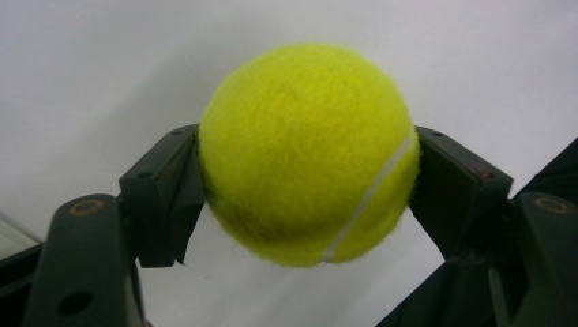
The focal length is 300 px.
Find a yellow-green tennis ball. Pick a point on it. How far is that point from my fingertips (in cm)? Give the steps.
Where the fingertips would meet: pixel (302, 150), depth ≈ 10.8 cm
Yellow-green tennis ball: pixel (310, 151), depth ≈ 6.1 cm
Forward = object depth − fingertip depth = 6.1 − 10.8 = -4.7 cm
Right of the fingertips ≈ 0.0 cm
Down from the fingertips ≈ 0.2 cm
Total distance = √(forward² + right² + down²) = √((-4.7)² + 0.0² + 0.2²) = 4.7 cm
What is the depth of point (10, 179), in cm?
13.5
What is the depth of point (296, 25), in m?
0.149
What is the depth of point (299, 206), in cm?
6.2
